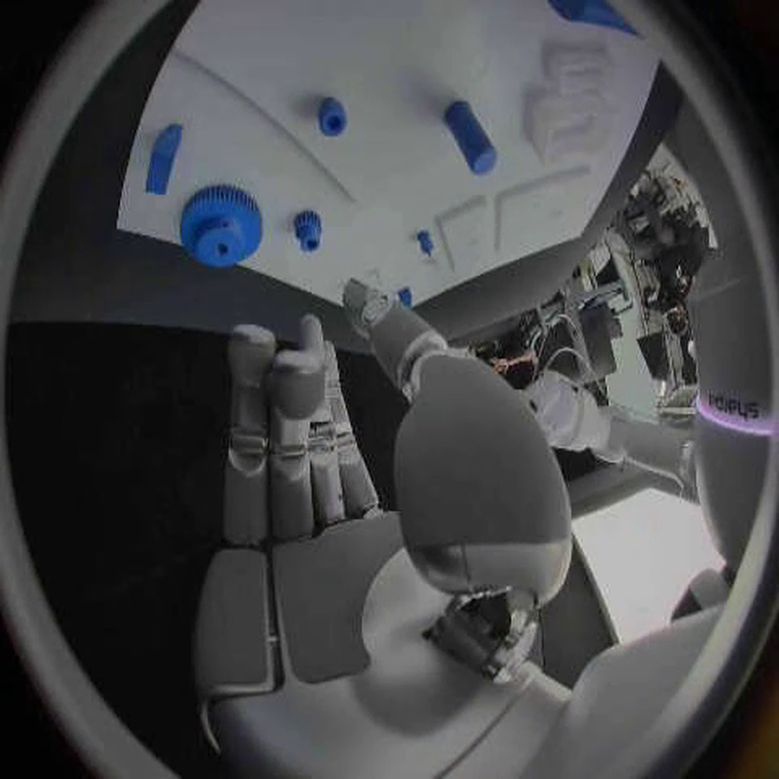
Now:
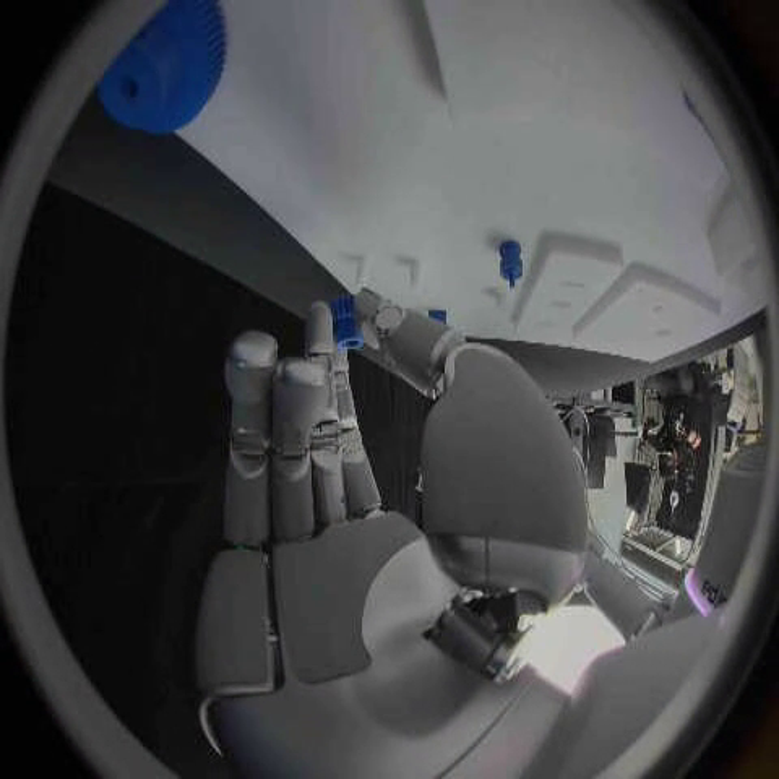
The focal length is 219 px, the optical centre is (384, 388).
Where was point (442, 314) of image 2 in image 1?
[407, 292]
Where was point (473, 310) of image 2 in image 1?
[424, 277]
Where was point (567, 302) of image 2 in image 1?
[475, 240]
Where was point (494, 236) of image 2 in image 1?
[412, 234]
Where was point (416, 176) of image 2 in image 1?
[360, 231]
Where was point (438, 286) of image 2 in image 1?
[395, 274]
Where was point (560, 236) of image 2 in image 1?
[445, 212]
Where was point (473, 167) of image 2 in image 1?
[384, 214]
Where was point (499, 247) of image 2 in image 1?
[417, 238]
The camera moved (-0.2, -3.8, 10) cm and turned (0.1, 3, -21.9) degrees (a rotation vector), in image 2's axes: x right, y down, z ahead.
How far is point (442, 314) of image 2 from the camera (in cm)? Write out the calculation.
Match in image 1: (407, 292)
Lens distortion: too large to triangulate
Depth by eye ≈ 21.4 cm
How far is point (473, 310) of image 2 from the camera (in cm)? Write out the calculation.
Match in image 1: (424, 277)
Lens distortion: too large to triangulate
Depth by eye ≈ 20.3 cm
